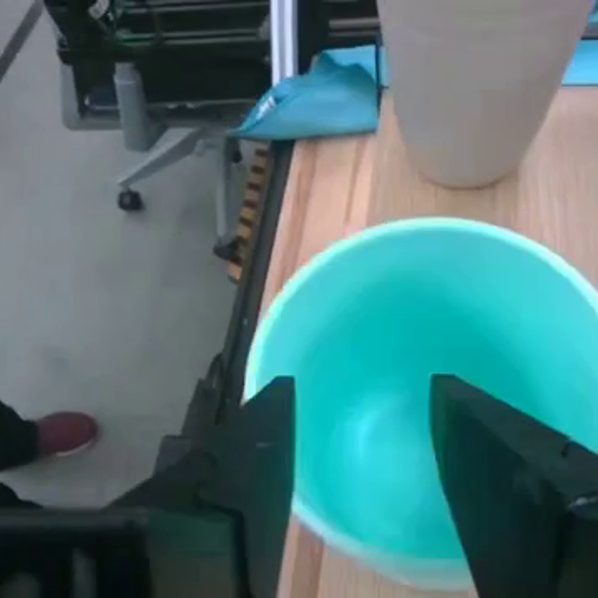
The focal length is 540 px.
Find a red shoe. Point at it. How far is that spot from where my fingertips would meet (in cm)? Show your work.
Where the fingertips would meet: at (363, 394), depth ≈ 10.9 cm
Red shoe: at (63, 436), depth ≈ 122.4 cm
Ahead = object depth - fingertip depth = 122.4 - 10.9 = 111.5 cm
Right of the fingertips ≈ -57.3 cm
Down from the fingertips ≈ 28.7 cm
Straight-line distance = sqrt(ahead^2 + right^2 + down^2) = sqrt(111.5^2 + (-57.3)^2 + 28.7^2) = 128.6 cm
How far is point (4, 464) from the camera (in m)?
1.173
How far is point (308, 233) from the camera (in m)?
0.438
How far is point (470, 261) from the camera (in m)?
0.143
